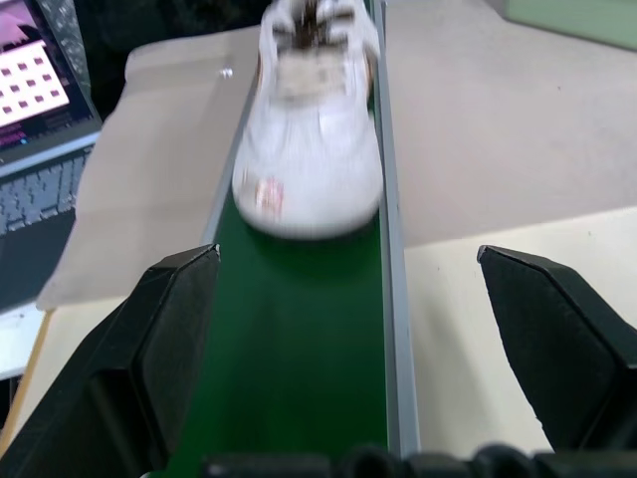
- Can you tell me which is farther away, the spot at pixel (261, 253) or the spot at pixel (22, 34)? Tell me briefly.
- That would be the spot at pixel (22, 34).
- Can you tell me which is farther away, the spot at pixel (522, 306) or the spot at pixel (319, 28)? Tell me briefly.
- That would be the spot at pixel (319, 28).
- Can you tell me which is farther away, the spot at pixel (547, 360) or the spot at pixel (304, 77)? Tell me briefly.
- That would be the spot at pixel (304, 77).
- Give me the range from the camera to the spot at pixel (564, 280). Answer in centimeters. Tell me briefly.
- That's 7.5 cm.
